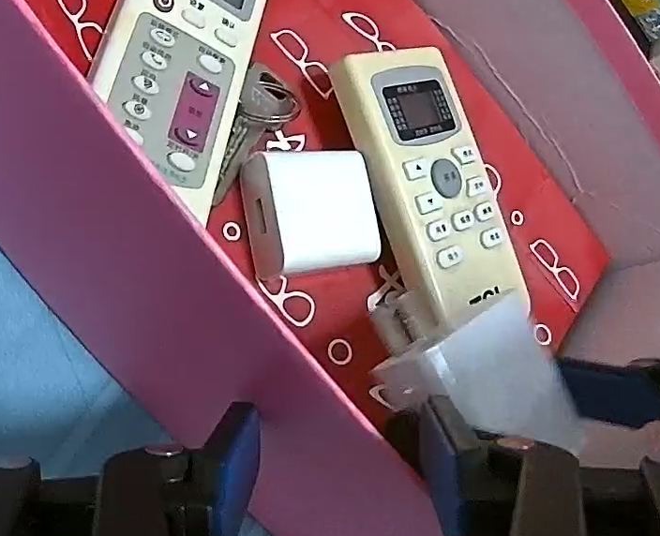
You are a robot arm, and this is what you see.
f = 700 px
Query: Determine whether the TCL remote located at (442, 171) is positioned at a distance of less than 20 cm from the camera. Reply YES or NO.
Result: NO.
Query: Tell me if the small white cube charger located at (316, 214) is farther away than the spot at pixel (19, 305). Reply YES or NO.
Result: YES.
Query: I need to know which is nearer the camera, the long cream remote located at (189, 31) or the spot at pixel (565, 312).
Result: The long cream remote located at (189, 31) is nearer.
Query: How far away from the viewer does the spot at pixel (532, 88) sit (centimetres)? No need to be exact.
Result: Around 28 cm.
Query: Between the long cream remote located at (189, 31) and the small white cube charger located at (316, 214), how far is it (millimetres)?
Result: Somewhere around 73 mm.
